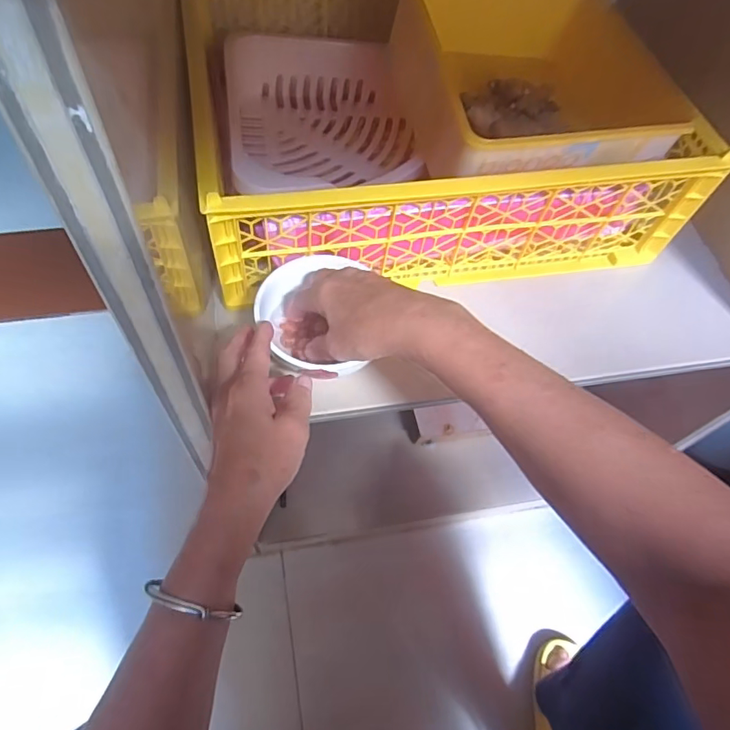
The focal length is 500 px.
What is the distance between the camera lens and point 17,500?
748mm

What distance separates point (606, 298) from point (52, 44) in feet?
1.81

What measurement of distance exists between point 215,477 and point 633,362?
45.8 cm

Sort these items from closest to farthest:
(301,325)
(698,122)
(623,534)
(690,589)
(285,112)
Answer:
(690,589) → (623,534) → (301,325) → (698,122) → (285,112)

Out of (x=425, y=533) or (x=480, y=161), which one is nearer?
(x=480, y=161)

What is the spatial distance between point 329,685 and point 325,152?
0.68 meters

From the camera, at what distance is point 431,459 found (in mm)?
771

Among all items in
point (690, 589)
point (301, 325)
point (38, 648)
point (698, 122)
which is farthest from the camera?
point (38, 648)

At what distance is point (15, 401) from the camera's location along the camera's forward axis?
0.79m

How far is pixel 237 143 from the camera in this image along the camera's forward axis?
452mm

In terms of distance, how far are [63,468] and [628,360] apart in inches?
32.64

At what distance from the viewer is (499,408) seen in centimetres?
29.1

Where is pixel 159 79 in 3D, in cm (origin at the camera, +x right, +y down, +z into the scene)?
(-19.8, -27.2, 48.8)

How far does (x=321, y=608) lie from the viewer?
70.3 cm

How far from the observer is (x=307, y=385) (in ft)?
1.18

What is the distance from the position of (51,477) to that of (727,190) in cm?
102.9

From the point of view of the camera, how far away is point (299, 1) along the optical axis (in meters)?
0.60

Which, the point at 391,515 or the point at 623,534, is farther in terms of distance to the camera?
the point at 391,515

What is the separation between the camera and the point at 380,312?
0.34 m

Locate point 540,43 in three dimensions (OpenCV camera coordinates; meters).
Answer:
(0.210, -0.385, 0.648)

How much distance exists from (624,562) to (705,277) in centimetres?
41.7

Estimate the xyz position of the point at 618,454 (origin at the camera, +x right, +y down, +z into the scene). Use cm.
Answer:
(12.5, 4.6, 25.3)
